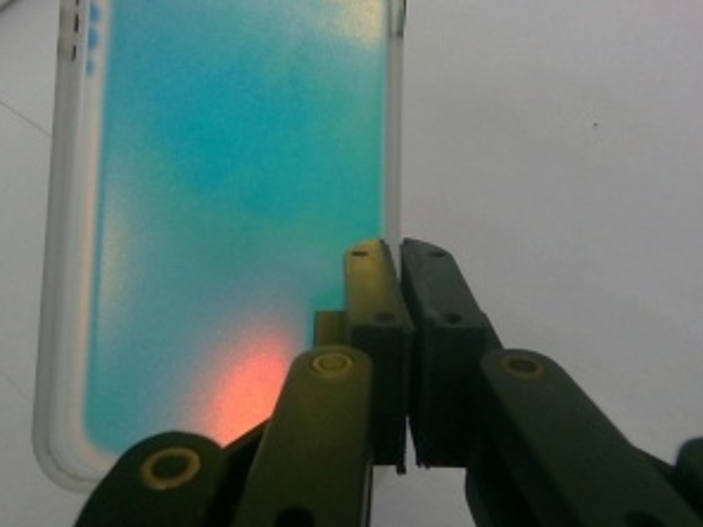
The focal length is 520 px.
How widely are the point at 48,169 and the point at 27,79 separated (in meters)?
0.069

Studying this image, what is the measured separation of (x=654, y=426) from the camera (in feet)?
0.578

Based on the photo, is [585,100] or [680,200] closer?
[680,200]

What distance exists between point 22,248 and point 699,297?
0.284 m

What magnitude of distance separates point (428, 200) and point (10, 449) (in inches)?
7.55

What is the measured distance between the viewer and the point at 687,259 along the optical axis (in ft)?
0.656

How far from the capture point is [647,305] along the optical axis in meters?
0.194

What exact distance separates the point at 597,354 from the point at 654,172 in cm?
8.7

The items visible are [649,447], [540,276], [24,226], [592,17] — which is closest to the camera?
[649,447]

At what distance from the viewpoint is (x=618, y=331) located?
191mm

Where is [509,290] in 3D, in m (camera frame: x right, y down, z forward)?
(0.061, 0.011, 0.202)

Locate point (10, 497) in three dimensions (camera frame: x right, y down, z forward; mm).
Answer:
(-124, 85, 186)

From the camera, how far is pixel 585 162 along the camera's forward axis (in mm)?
224

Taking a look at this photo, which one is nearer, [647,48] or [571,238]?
[571,238]

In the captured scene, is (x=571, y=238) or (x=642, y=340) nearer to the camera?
(x=642, y=340)

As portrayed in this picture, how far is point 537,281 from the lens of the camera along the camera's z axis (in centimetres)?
20.2

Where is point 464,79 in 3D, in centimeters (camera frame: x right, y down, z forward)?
(5.5, -9.0, 25.0)

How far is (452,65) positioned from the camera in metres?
0.255

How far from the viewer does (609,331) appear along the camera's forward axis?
191 mm

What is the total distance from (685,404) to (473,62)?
0.175m

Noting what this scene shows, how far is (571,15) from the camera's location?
0.262 meters

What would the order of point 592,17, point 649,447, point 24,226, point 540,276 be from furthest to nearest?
point 592,17, point 24,226, point 540,276, point 649,447

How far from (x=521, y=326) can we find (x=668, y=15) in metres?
0.185
